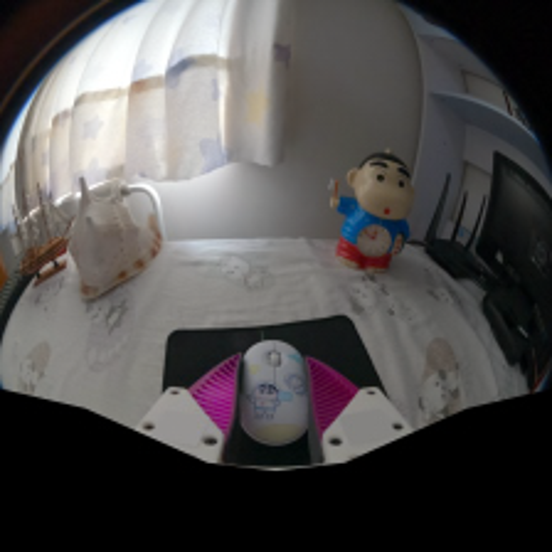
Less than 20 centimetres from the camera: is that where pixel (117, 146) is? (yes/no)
No
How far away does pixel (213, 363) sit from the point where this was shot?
About 22.1 centimetres
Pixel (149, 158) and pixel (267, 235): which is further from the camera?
Pixel (267, 235)
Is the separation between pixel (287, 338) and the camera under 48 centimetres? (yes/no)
Yes
